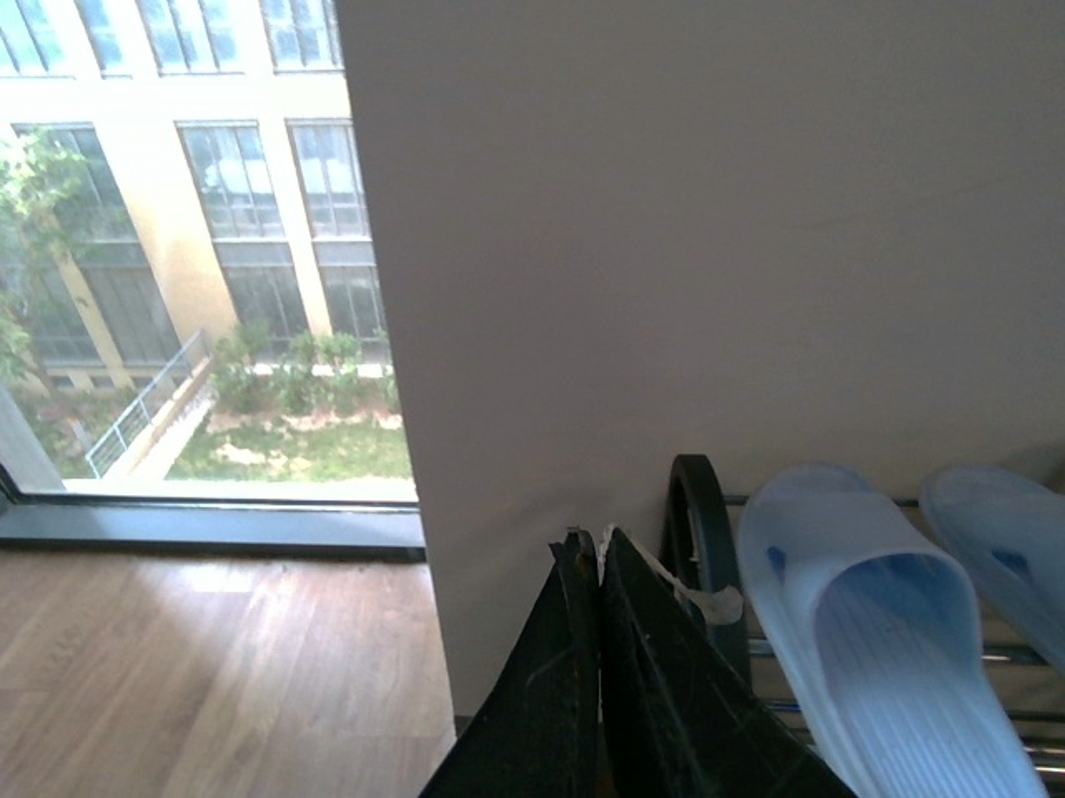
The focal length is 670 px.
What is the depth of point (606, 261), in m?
0.39
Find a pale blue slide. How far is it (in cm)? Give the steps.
Location: (867, 610)
Endpoints: (792, 688), (975, 605)
Span in pixels = √((975 - 792)² + (688 - 605)²) = 201 px
Physical span ≈ 9.8 cm
Depth = focal length × physical span / span in pixels = 670 × 9.8 / 201 = 32.7 cm
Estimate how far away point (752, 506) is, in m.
0.41
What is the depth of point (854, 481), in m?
0.41
